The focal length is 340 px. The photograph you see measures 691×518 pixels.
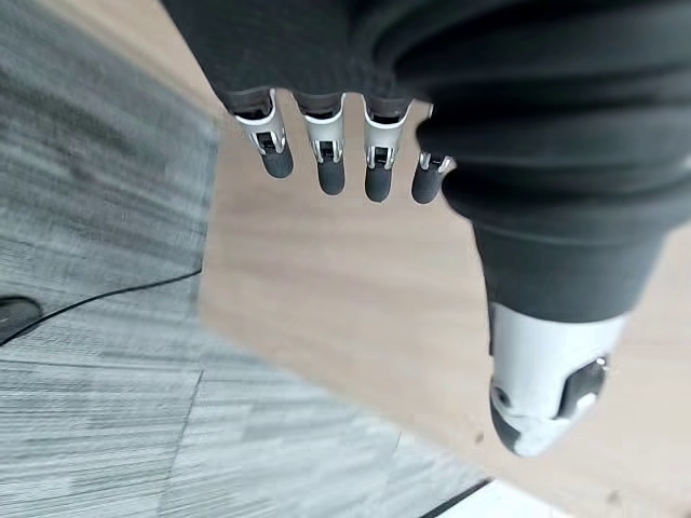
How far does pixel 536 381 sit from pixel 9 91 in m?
0.734

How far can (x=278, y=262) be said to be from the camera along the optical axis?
49.7cm

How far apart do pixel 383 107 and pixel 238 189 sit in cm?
50.2

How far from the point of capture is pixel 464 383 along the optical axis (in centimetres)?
31.8

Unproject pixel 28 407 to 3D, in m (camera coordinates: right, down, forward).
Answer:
(-0.533, 0.214, 0.548)

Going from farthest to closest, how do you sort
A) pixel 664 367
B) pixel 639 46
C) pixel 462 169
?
1. pixel 664 367
2. pixel 462 169
3. pixel 639 46

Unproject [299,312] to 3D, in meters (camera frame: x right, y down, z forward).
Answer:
(-0.075, 0.049, 0.461)

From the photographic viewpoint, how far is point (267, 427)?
934 millimetres

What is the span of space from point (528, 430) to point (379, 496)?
5.380ft

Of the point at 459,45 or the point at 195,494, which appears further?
the point at 195,494

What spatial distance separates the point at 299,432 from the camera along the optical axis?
1.027 meters

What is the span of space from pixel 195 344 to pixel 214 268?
0.798 ft

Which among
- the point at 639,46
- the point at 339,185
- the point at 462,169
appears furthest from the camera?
the point at 339,185

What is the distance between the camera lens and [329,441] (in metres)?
1.142

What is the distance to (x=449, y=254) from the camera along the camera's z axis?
1.120 feet

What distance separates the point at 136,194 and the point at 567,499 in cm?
74.1

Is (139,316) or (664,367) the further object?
(139,316)

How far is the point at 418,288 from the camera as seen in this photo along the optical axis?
359 mm

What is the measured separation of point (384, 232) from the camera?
0.390 metres

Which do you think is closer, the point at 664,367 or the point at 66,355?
the point at 664,367

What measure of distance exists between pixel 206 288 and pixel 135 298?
0.154 metres

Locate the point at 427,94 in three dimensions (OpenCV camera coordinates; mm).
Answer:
(13, -33, 61)

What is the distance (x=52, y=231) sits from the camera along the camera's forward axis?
0.542 meters
